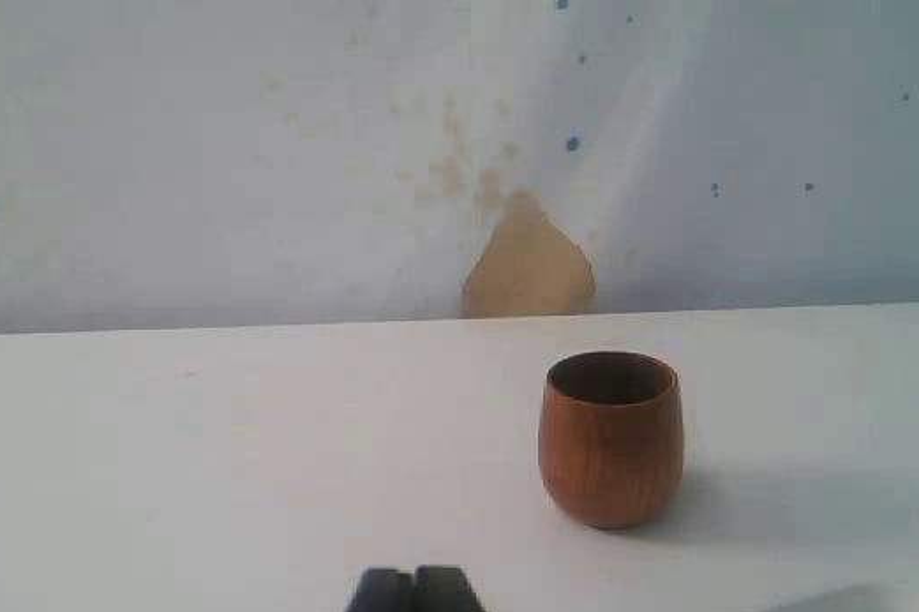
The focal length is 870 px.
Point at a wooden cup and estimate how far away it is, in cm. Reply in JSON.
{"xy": [609, 432], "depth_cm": 41.8}
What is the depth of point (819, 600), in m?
0.38
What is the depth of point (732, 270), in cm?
73.5
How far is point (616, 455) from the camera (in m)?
0.42
